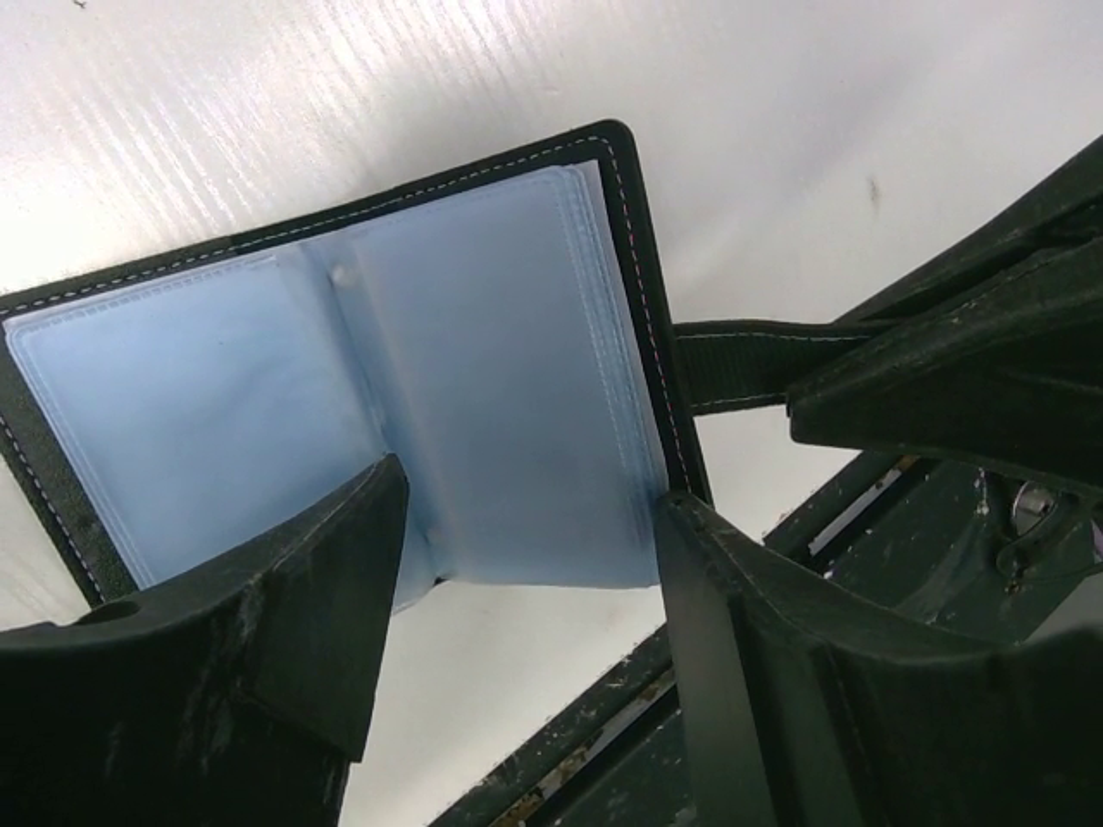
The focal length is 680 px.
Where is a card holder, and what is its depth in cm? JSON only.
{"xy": [454, 328], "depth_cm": 14.8}
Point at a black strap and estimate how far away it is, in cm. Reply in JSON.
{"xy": [741, 366], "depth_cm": 13.3}
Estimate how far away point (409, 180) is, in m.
0.168
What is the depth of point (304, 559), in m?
0.100
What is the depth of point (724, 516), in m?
0.234
